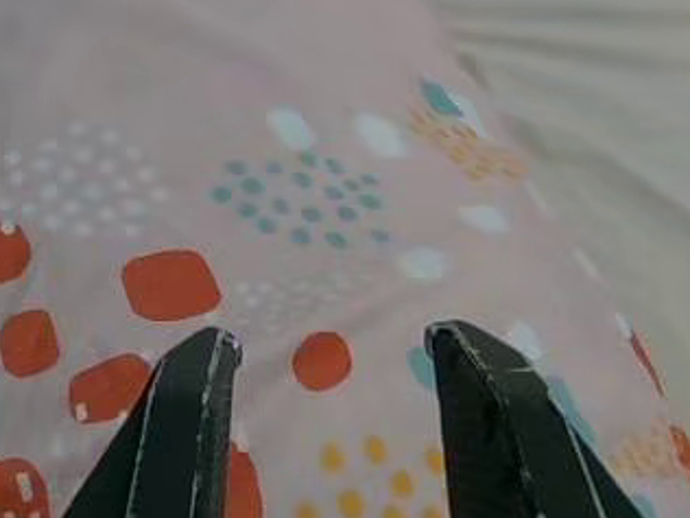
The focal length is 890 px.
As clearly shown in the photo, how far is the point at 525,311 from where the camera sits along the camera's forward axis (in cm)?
31.4

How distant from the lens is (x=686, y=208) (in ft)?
1.639

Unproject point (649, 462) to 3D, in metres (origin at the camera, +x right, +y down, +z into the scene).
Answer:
(0.097, 0.065, 0.298)

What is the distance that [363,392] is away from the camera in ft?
0.898

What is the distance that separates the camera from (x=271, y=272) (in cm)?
29.8

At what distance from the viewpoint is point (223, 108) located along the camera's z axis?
348 mm

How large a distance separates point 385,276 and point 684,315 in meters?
0.223

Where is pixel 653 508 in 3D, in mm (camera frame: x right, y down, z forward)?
(95, 76, 288)

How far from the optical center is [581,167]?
1.688 feet

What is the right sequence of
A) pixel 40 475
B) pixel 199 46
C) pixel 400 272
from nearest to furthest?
pixel 40 475
pixel 400 272
pixel 199 46

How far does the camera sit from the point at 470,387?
10.1 cm

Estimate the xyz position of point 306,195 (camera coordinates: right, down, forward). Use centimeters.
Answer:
(-1.4, -2.3, 32.2)

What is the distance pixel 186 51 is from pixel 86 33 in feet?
0.150

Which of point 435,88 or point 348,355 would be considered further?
point 435,88

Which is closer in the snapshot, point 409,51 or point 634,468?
point 634,468

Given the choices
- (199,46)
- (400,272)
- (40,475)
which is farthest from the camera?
(199,46)

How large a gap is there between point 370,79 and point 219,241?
0.387 ft

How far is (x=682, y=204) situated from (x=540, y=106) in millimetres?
99

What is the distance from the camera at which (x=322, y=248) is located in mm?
307

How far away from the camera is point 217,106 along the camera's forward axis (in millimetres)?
349

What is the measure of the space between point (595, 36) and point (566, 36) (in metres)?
0.018

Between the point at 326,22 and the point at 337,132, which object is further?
the point at 326,22

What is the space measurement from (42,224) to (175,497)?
24.7 centimetres
